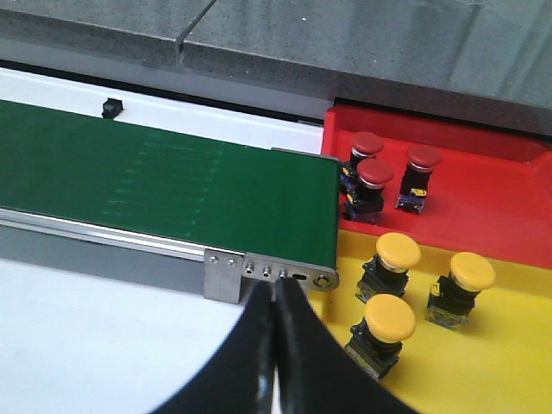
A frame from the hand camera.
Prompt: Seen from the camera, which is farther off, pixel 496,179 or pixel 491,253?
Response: pixel 496,179

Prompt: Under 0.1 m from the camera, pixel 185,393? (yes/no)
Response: Yes

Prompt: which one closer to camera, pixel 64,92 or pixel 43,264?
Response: pixel 43,264

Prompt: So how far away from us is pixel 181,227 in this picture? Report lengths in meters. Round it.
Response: 0.36

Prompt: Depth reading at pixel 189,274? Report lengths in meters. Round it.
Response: 0.41

